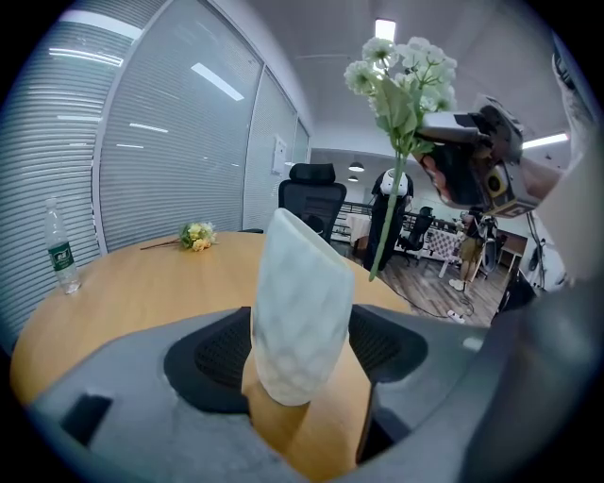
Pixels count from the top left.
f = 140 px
Query: Depth reading at pixel [273, 369] (inches)? No need to be exact.
Result: 3 inches.
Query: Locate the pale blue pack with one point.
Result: Not visible.
